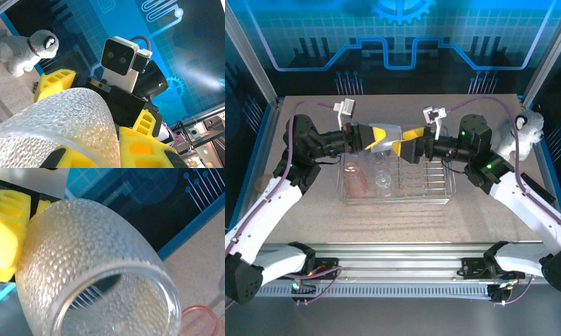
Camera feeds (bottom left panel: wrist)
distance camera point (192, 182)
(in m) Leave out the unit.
0.757
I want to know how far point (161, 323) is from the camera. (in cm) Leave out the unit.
10.7
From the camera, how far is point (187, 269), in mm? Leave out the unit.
642
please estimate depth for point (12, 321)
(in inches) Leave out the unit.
29.5
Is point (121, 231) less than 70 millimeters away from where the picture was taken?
nope
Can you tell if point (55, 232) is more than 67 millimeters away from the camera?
yep
